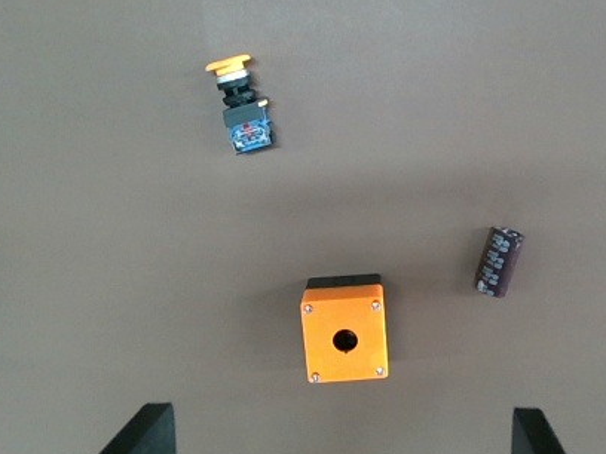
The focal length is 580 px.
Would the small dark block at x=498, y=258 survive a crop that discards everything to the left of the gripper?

yes

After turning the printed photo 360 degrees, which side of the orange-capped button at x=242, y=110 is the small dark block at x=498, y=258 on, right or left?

right

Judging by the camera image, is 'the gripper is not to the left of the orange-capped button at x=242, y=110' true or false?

true

